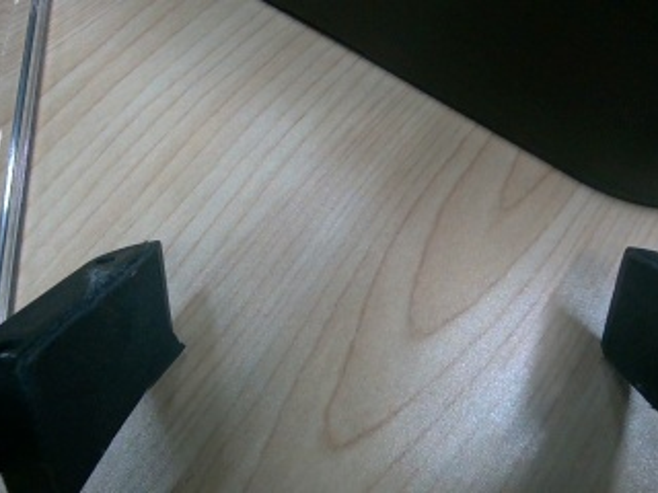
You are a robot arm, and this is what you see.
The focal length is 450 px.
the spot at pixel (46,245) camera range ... 0.107m
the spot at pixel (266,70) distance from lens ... 0.129m
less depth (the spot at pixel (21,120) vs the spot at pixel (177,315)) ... the spot at pixel (177,315)
